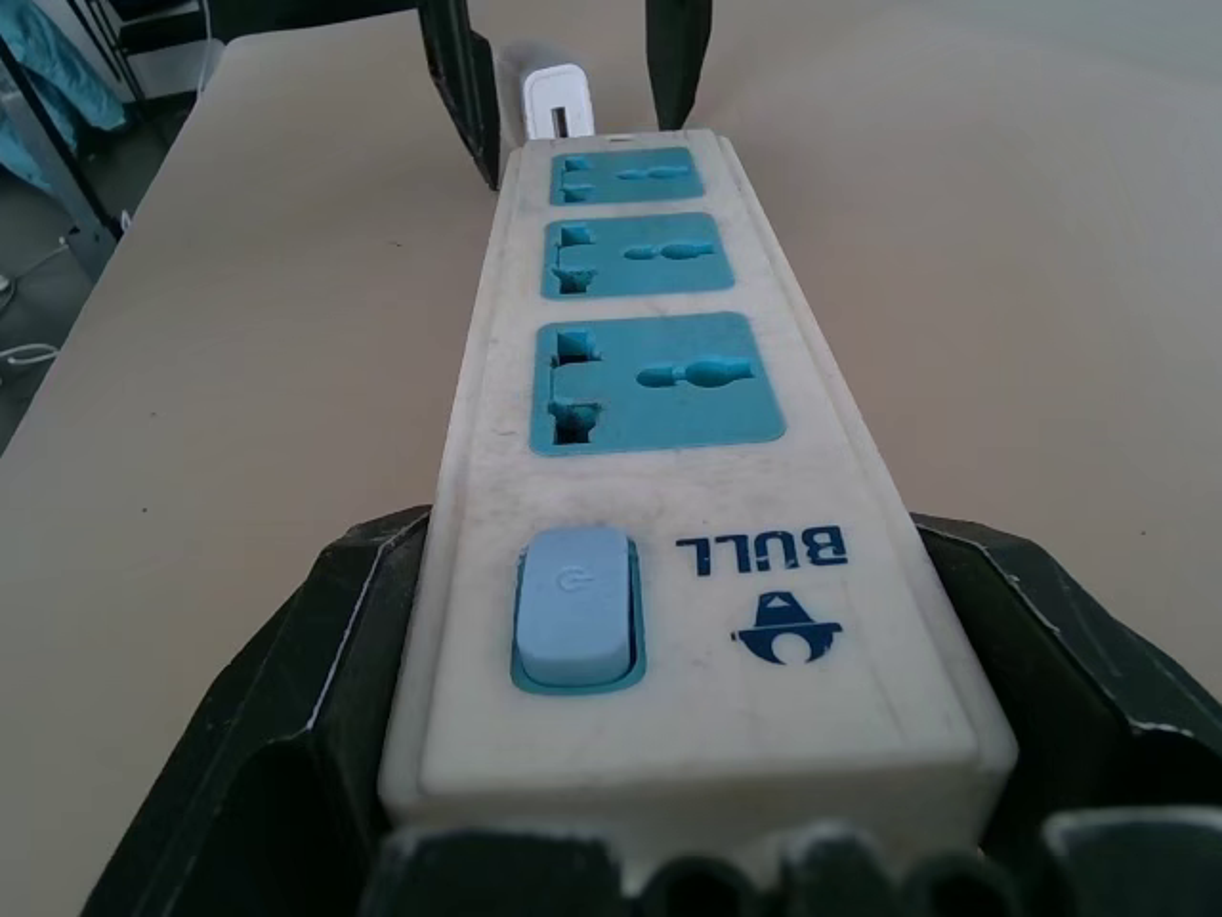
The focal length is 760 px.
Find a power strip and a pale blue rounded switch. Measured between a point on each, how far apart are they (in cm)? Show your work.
Power strip: at (690, 644), depth ≈ 7.0 cm
Pale blue rounded switch: at (575, 587), depth ≈ 7.2 cm
Offset in the image plane ≈ 1.2 cm
Depth offset = 7.2 − 7.0 = 0.2 cm
Straight-line distance = √(offset in the image plane² + depth offset²) = √(1.2² + 0.2²) = 1.2 cm
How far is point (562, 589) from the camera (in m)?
0.072
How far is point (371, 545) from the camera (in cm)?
7.8
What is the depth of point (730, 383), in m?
0.107
